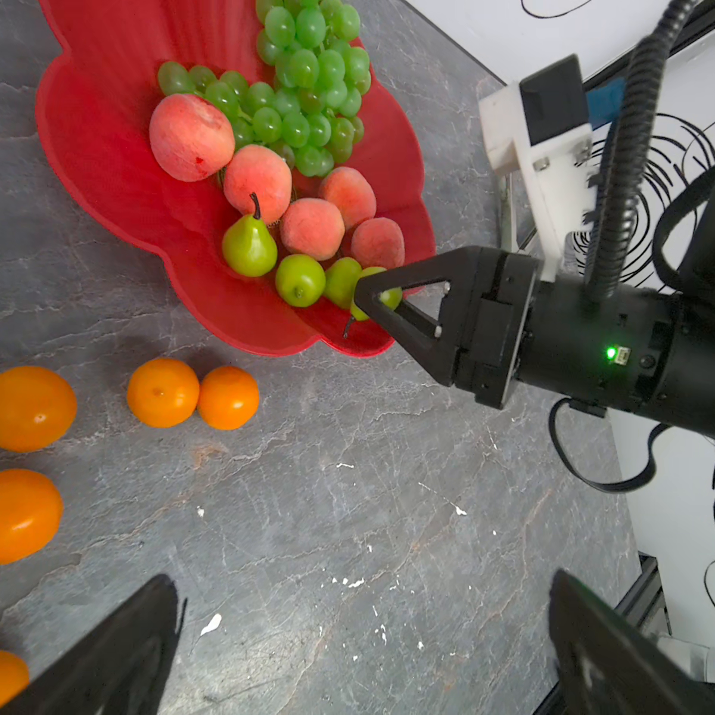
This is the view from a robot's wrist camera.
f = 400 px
Question: remaining gripper advance to the red fruit bowl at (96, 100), in centimeters?
Answer: 16.5

Question: Looking at the image, how far left or right of the fingertips is the red fruit bowl, in centimeters? Positive means left.
Answer: +13.0

